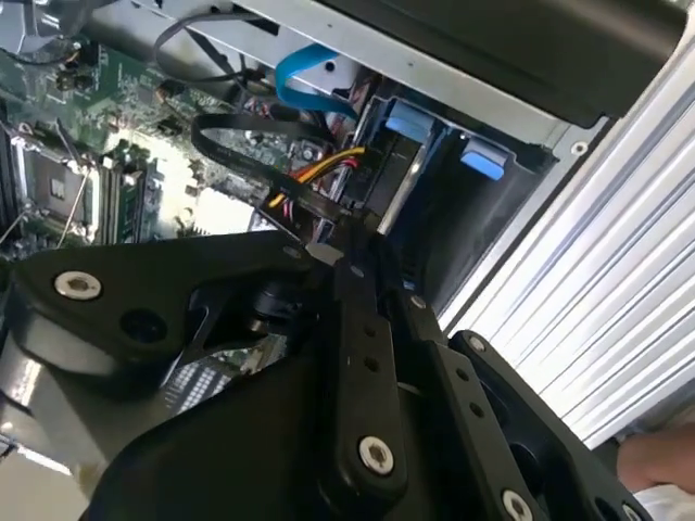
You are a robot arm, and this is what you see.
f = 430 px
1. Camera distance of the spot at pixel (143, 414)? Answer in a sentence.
From the lens, the spot at pixel (143, 414) is about 68 millimetres away.
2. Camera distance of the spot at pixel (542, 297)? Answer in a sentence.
From the lens, the spot at pixel (542, 297) is about 379 millimetres away.
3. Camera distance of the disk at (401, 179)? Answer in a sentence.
From the lens, the disk at (401, 179) is about 178 millimetres away.
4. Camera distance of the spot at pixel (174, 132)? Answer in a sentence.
From the lens, the spot at pixel (174, 132) is about 334 millimetres away.
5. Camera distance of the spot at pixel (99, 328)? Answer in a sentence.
From the lens, the spot at pixel (99, 328) is about 65 millimetres away.
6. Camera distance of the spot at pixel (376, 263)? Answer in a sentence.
From the lens, the spot at pixel (376, 263) is about 135 millimetres away.
